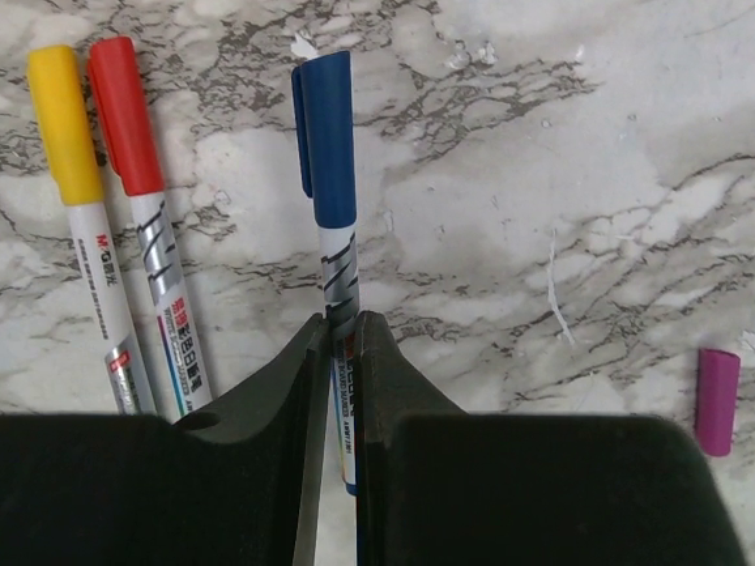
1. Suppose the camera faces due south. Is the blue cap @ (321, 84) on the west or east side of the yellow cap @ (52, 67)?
west
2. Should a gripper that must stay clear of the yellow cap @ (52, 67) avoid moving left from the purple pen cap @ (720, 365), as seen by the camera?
yes
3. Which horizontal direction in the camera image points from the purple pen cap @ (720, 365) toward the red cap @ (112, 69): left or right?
left
